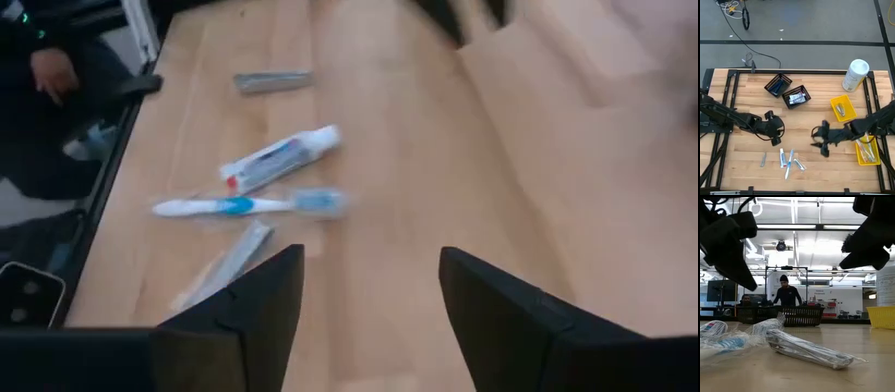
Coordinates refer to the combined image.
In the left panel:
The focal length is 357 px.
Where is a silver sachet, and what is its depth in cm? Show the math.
Location: (273, 80)
Opposite edges: (234, 83), (310, 80)
Size in the image = √((310 − 234)² + (83 − 80)²) = 76 px
Physical size ≈ 7.5 cm
Depth = focal length × physical size ÷ size in the image = 357 × 7.5 ÷ 76 = 35.2 cm
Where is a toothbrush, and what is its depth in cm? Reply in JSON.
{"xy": [244, 205], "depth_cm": 26.4}
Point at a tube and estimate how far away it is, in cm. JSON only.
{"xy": [282, 156], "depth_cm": 27.7}
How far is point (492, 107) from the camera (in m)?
0.281
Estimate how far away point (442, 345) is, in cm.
19.4
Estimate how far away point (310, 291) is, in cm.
22.7
